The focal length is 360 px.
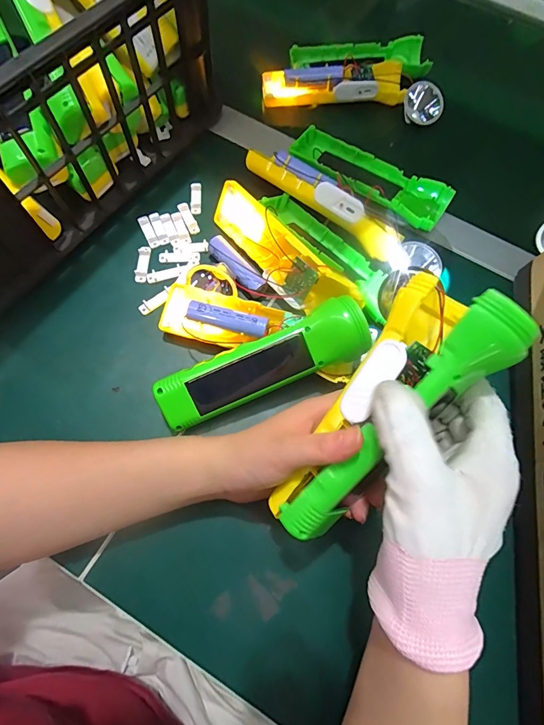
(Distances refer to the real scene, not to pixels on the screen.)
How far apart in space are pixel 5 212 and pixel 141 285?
108 millimetres

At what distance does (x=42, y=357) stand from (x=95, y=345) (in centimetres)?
4.3

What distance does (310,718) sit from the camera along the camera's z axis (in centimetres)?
22.6

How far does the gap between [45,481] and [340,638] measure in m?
0.215

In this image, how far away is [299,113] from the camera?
43.0 cm

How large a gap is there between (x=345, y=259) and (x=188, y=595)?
30.0 cm

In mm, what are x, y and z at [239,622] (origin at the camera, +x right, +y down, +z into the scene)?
(-22, 176, 246)

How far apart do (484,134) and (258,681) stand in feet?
2.432

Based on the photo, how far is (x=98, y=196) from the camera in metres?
0.343

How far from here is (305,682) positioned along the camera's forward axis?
0.769ft

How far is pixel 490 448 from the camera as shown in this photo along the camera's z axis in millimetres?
178

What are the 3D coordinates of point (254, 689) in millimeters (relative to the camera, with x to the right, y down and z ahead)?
(-11, 211, 234)

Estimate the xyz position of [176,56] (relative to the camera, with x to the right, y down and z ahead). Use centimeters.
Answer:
(-8.7, -28.1, 33.3)

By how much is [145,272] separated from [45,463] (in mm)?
179

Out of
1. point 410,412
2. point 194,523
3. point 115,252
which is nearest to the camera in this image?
point 410,412

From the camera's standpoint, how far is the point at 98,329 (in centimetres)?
31.5

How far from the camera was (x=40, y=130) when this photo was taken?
0.284 m

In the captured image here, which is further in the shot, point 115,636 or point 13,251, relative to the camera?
point 115,636

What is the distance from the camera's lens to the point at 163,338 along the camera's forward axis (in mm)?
312

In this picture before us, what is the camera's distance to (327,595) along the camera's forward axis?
25.2 cm

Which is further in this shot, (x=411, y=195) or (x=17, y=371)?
(x=411, y=195)

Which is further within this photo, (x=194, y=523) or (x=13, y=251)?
(x=13, y=251)

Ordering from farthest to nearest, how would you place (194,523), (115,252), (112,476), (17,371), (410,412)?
(115,252)
(17,371)
(194,523)
(112,476)
(410,412)
